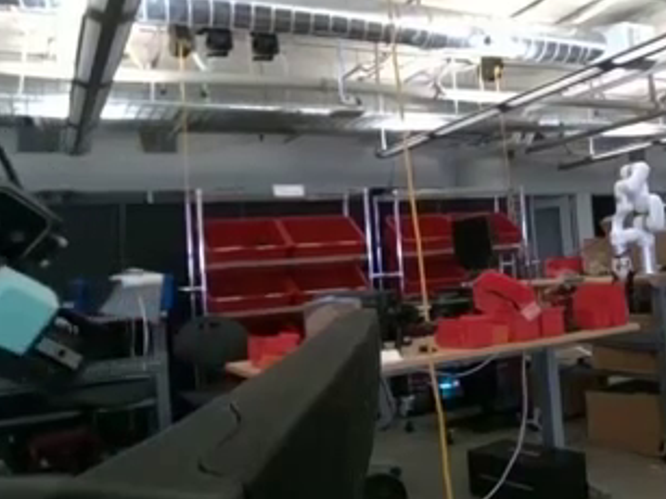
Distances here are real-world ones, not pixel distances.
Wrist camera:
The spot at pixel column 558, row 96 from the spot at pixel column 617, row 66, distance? 0.64 m
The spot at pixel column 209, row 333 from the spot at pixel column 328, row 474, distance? 3.38 m
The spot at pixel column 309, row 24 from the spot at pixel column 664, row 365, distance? 2.63 m
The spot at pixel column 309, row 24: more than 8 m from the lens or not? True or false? false
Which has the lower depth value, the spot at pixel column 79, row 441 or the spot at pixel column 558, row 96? the spot at pixel column 79, row 441
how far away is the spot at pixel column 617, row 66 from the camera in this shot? 4.51 m
